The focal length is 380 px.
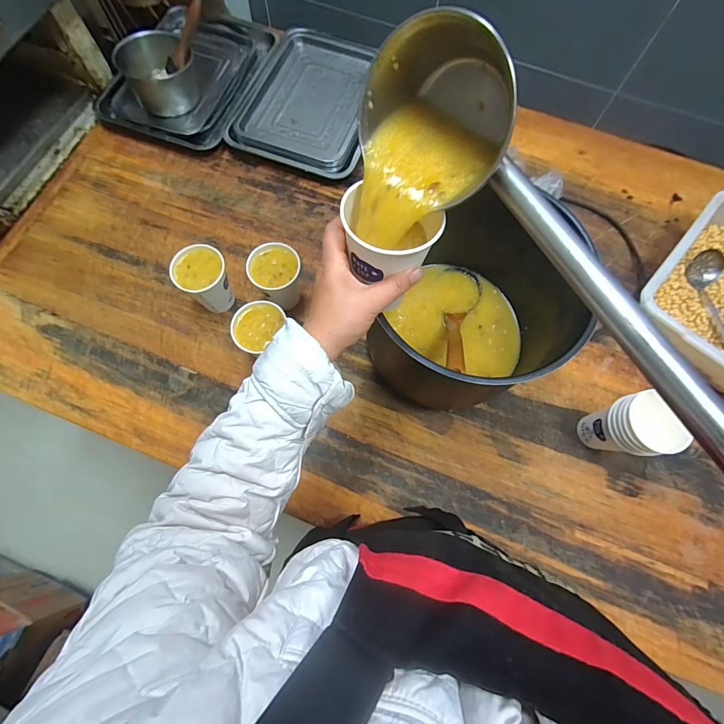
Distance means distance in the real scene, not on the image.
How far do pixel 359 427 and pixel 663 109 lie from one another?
1.525 m

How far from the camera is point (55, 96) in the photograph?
854mm

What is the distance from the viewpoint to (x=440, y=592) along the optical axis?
0.743 ft

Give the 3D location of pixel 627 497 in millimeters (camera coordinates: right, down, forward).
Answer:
(458, 234, 657)

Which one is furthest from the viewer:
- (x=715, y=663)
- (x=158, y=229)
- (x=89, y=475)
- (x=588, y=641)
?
(x=89, y=475)

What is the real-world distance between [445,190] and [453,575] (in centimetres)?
28.2

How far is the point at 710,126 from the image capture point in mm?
1249

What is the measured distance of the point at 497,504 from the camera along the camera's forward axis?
25.24 inches

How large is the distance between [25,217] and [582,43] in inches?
68.05

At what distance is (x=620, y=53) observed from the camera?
123.1cm

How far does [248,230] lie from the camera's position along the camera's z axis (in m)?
0.801

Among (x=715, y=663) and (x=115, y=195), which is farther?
(x=115, y=195)

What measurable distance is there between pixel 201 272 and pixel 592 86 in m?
1.489

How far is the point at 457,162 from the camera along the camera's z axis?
314 mm

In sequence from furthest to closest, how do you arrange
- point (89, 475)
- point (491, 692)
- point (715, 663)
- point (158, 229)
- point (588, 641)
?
1. point (89, 475)
2. point (158, 229)
3. point (715, 663)
4. point (588, 641)
5. point (491, 692)

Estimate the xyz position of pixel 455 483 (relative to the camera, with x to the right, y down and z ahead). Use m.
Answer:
(0.160, 0.208, 0.652)

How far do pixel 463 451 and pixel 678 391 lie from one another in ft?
1.563

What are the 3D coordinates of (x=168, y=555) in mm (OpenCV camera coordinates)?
(-126, 126, 249)

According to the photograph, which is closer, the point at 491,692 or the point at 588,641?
the point at 491,692

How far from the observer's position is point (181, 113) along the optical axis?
34.30 inches

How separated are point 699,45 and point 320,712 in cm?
172.9

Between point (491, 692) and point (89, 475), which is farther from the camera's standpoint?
point (89, 475)

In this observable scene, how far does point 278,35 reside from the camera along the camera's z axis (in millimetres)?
931
